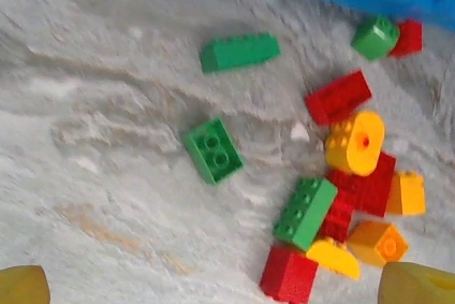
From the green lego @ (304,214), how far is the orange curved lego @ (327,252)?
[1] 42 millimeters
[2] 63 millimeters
1
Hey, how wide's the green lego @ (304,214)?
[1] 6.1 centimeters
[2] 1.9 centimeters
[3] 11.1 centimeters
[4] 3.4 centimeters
4
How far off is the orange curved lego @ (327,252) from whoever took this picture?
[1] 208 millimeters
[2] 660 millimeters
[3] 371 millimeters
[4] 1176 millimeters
3
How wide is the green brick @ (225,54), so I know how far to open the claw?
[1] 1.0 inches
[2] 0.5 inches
1
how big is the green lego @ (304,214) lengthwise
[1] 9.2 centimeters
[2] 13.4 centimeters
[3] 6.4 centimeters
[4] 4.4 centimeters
3
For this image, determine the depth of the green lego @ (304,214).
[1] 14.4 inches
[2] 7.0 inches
1
